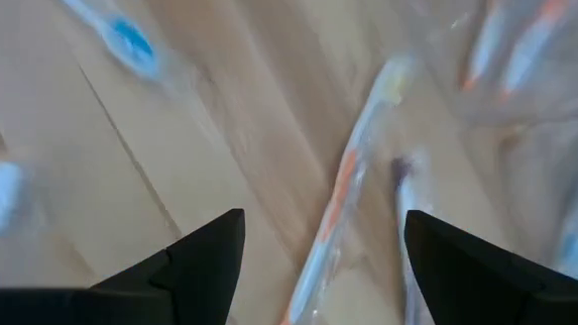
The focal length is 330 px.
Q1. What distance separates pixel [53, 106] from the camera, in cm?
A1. Approximately 15.6 centimetres.

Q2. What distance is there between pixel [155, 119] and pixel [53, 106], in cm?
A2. 4.5 centimetres or so.

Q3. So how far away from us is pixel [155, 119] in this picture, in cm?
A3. Somewhere near 17.1 centimetres.

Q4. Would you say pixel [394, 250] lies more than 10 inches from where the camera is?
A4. No.

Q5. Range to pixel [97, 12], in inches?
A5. About 6.5 inches from the camera.

